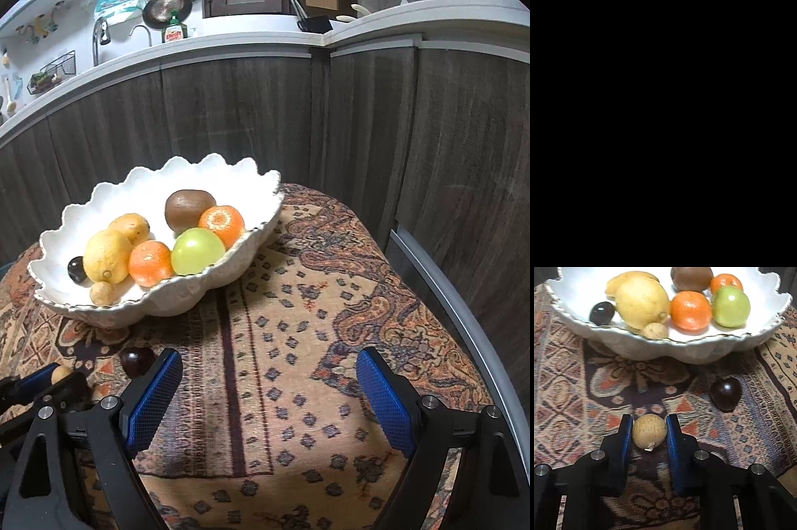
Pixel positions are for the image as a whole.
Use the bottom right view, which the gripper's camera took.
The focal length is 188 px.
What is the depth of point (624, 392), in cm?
16.1
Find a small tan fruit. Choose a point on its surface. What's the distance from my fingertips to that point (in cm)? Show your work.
Where the fingertips would meet: pixel (649, 421), depth ≈ 13.1 cm
Small tan fruit: pixel (649, 430), depth ≈ 10.8 cm
Ahead = object depth - fingertip depth = 10.8 - 13.1 = -2.3 cm
Right of the fingertips ≈ 0.0 cm
Down from the fingertips ≈ 0.0 cm
Distance = √(ahead² + right² + down²) = √((-2.3)² + 0.0² + 0.0²) = 2.3 cm
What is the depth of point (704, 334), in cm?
19.7
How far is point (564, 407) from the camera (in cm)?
15.0
